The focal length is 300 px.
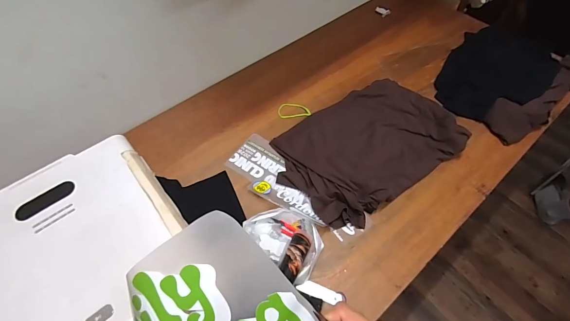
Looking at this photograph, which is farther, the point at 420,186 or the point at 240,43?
the point at 240,43

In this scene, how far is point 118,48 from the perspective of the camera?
36.99 inches

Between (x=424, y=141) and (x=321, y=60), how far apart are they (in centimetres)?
53.5

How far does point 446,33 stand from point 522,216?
1062 mm

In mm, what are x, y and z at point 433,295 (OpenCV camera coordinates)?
(706, 641, 1425)

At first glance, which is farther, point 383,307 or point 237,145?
point 237,145

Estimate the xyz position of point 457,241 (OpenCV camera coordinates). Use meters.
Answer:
(0.903, 0.427, 1.570)

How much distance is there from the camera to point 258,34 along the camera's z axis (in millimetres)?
1226

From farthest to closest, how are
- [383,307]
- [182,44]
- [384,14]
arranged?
[384,14]
[182,44]
[383,307]

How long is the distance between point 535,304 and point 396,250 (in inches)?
46.87

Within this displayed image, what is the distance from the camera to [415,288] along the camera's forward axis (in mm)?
1428

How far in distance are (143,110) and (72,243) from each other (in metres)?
0.575

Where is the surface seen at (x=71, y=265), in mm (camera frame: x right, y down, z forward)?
(-415, 203, 582)

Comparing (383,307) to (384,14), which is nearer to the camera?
(383,307)

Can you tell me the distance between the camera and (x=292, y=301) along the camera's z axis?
24.4 centimetres

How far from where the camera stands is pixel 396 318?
1.353 meters

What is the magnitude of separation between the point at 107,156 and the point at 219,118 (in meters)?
0.388

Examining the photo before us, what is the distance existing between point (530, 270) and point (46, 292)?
1897mm

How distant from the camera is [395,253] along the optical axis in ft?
2.512

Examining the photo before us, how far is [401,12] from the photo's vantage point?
1.340m

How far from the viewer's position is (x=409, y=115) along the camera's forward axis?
3.146 ft

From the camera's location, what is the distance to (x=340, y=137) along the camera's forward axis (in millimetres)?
936

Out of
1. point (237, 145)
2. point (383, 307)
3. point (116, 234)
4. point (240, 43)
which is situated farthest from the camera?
point (240, 43)
